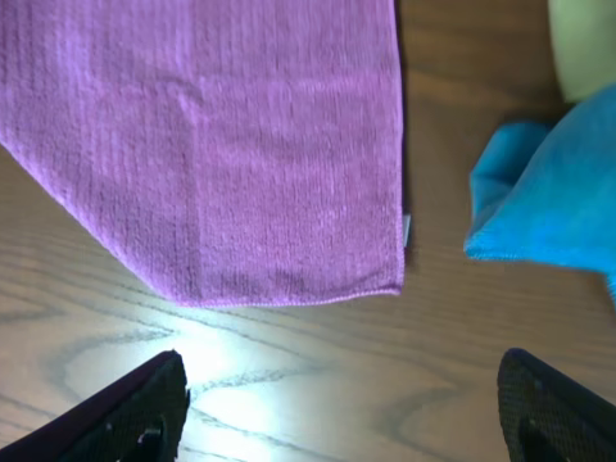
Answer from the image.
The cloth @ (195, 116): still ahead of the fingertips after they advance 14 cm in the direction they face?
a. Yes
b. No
a
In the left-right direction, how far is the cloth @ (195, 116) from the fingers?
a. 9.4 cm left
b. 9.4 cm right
a
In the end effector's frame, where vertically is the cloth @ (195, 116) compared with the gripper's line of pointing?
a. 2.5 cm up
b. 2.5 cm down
a
